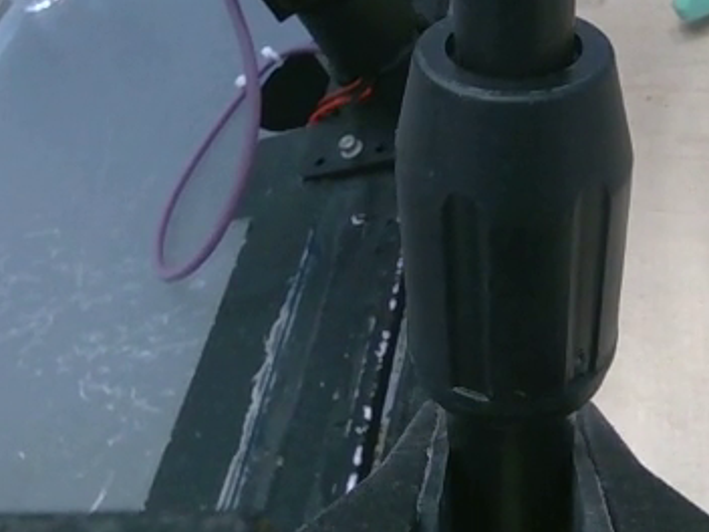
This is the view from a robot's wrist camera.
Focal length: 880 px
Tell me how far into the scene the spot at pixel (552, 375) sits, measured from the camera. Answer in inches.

It's 3.7 in away.

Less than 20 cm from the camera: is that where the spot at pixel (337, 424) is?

no

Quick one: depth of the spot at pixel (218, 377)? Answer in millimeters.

The depth is 466 mm.

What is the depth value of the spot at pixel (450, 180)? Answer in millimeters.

83 mm, roughly.

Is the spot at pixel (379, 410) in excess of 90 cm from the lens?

no

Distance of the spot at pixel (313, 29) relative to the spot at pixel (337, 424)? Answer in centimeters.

Around 24.0 cm, point to point.

